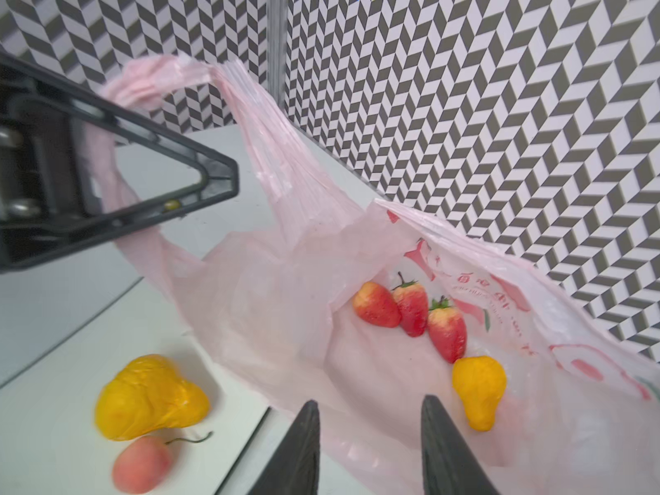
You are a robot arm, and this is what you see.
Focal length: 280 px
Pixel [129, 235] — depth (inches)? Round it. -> 5in from the camera.
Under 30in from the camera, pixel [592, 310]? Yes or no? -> Yes
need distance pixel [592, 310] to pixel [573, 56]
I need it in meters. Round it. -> roughly 0.34m
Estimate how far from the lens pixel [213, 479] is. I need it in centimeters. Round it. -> I'd estimate 26cm.
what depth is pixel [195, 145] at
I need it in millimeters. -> Approximately 131mm.
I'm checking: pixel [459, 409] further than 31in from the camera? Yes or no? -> No
